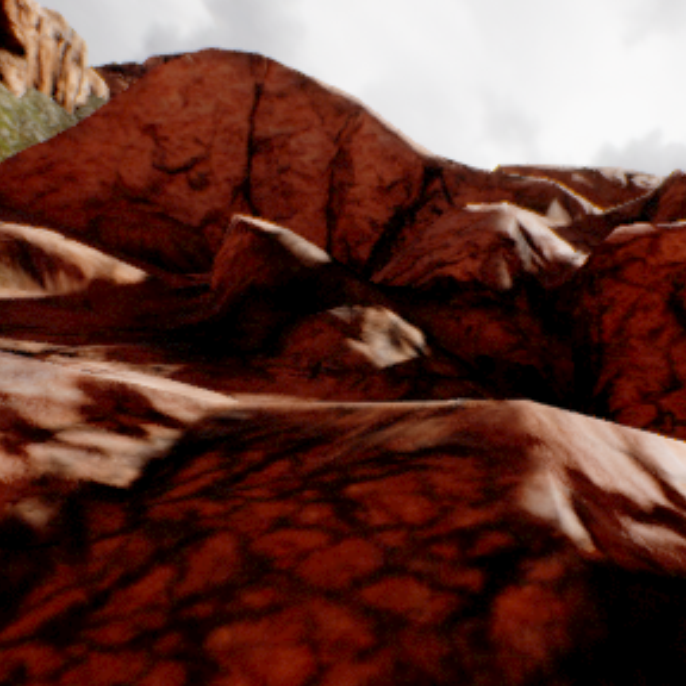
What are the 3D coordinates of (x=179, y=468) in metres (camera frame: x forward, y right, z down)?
(5.67, -1.21, 0.95)

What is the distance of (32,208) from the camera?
27521 millimetres

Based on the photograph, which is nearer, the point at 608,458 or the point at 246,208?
the point at 608,458

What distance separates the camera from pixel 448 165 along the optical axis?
25969 mm

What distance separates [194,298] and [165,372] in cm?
543

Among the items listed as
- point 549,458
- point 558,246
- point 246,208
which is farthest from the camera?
point 246,208

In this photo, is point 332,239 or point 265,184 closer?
point 332,239

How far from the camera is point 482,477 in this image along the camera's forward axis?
4582 mm

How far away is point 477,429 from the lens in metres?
5.12

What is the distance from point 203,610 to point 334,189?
2329 centimetres

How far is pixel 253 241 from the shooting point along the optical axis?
17.0 meters

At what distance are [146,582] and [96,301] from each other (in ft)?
44.7

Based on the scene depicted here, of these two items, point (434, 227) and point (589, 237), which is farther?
point (589, 237)

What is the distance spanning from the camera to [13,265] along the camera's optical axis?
16139mm

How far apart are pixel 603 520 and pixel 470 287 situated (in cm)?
1331

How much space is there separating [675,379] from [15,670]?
41.0 ft

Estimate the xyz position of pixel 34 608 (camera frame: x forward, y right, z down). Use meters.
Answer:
(4.44, -1.80, 1.57)

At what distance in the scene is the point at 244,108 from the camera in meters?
29.4

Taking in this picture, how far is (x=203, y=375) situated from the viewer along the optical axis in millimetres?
12800

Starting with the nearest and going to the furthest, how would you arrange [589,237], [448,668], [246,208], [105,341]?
[448,668]
[105,341]
[589,237]
[246,208]

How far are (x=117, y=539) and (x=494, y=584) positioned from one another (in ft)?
8.06

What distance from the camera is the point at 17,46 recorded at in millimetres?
56162

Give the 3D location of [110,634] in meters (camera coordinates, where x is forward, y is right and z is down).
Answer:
(4.10, -1.26, 1.60)
